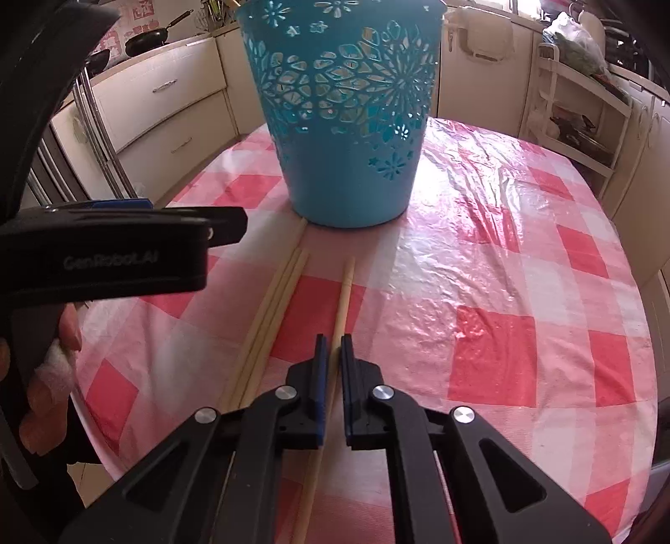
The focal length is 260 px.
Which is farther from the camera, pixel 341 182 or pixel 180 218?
pixel 341 182

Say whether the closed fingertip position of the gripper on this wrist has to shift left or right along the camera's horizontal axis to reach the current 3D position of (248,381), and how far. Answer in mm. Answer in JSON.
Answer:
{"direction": "left", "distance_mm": 45}

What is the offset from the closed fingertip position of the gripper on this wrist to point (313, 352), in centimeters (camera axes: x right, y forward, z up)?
(-1.2, -0.1, -0.1)

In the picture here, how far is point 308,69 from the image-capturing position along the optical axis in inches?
3.63

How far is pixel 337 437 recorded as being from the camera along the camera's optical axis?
101 mm

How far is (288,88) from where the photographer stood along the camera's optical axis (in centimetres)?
10.3

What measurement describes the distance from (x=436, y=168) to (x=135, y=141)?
3.740ft

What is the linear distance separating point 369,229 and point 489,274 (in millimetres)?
90

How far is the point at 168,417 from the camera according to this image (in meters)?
0.105

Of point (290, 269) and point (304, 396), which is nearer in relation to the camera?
point (304, 396)

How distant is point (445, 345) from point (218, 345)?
125 mm

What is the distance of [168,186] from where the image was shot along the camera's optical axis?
993 millimetres

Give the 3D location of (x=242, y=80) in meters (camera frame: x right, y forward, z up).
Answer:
(-0.478, 0.968, 1.027)

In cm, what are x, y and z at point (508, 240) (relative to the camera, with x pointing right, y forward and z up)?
(13.3, 16.3, 3.0)

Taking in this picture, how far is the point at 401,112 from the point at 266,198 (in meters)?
0.141

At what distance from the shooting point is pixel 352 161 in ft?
0.445

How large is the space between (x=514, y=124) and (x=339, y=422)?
1.169 m

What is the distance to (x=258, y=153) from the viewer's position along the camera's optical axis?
27.8 cm

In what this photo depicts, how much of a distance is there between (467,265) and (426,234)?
0.037 metres

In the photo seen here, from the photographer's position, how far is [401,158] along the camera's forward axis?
14.2 centimetres

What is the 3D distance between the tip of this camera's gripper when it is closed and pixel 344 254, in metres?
0.066

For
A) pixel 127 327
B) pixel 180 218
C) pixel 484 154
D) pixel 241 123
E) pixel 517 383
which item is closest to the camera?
pixel 180 218

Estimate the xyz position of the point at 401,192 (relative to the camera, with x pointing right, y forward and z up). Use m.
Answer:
(0.046, 0.166, 0.061)

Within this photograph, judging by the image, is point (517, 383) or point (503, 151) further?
point (503, 151)

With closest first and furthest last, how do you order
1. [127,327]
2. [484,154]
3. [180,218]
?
[180,218] < [127,327] < [484,154]

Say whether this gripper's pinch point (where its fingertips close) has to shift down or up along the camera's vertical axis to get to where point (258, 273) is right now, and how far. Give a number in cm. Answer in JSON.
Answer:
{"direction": "up", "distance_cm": 4.1}

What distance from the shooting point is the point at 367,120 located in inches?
4.53
